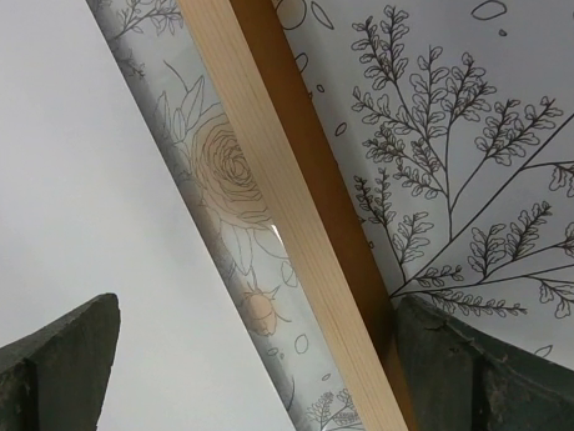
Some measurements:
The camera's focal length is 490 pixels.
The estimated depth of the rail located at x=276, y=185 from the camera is 136 mm.
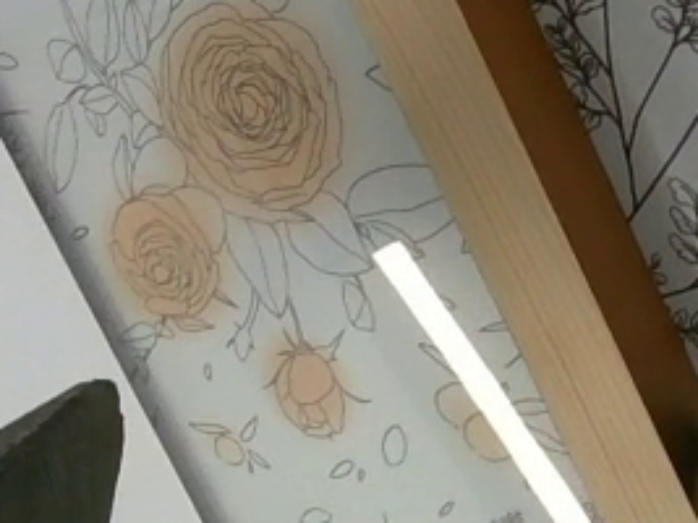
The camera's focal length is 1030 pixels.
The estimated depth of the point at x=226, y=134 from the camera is 187 mm.
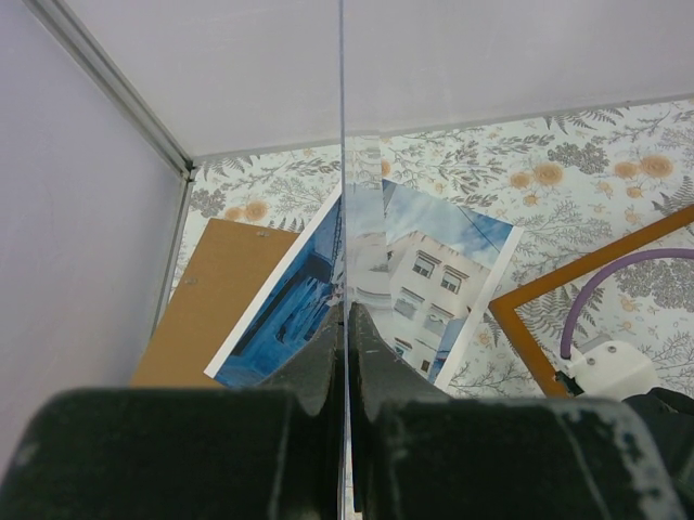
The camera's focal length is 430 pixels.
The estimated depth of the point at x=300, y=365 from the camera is 93 mm.
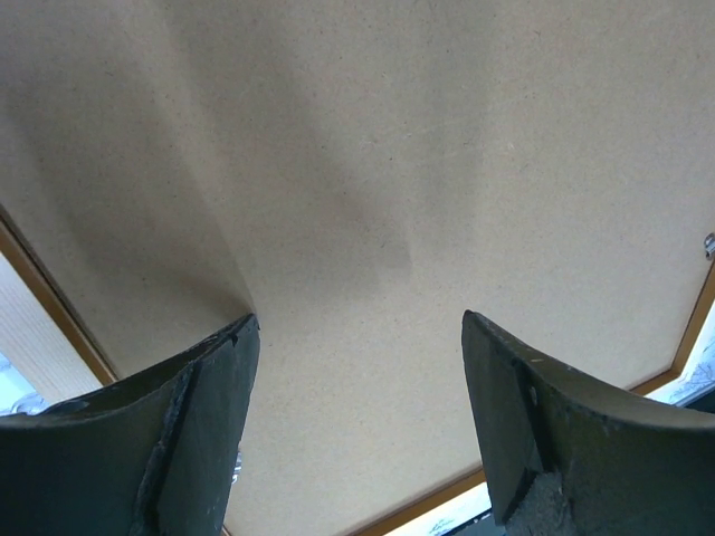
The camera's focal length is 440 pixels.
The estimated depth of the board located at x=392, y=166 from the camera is 153 mm.
